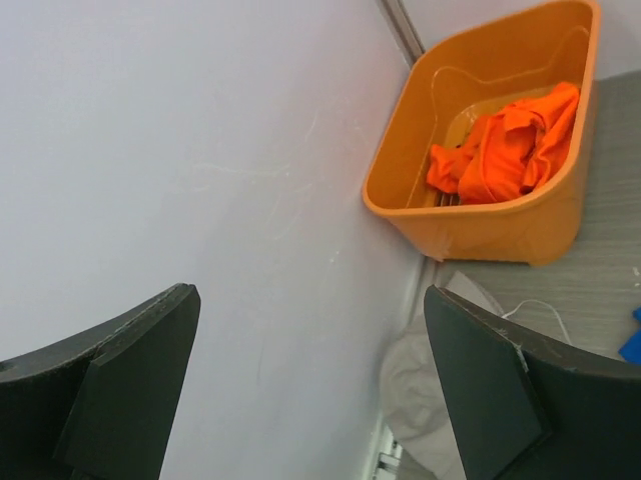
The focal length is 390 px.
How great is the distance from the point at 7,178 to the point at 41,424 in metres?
0.274

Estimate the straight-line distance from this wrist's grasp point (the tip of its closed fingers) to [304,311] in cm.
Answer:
33.9

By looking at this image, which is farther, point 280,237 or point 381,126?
point 381,126

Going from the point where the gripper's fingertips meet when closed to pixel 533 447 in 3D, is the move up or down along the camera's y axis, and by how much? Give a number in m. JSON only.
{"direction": "down", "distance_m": 0.022}

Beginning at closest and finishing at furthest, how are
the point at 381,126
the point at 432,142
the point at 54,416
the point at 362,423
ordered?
the point at 54,416
the point at 362,423
the point at 381,126
the point at 432,142

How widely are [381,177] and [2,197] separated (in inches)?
18.30

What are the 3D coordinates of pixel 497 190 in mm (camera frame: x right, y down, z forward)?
(227, -67, 505)

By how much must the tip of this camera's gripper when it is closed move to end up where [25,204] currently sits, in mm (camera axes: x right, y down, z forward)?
(-204, -45, 124)

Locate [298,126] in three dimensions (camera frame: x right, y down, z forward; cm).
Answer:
(-2.8, -14.3, 48.4)

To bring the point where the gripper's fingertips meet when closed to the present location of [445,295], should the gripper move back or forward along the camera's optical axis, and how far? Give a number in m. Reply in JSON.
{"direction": "back", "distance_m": 0.020}

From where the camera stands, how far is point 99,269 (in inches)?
12.14

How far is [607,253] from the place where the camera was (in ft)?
1.623

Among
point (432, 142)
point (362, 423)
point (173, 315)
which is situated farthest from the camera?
point (432, 142)

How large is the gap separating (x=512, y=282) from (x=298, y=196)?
320mm

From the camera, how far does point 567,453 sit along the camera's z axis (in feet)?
0.226

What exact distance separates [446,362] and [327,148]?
430 millimetres

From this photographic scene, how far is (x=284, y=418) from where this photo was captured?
0.452 metres

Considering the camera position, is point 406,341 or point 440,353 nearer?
point 440,353

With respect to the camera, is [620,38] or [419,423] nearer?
[419,423]

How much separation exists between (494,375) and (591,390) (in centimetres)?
3.4

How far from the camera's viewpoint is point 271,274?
444 millimetres

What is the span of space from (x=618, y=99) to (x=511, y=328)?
70.3 centimetres

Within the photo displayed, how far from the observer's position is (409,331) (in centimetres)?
57.0

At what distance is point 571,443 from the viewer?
6.7 centimetres

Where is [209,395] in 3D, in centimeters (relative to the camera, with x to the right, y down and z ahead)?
(-10.8, 14.9, 37.9)

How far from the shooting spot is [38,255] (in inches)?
10.95

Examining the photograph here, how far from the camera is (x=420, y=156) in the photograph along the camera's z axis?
2.262 ft
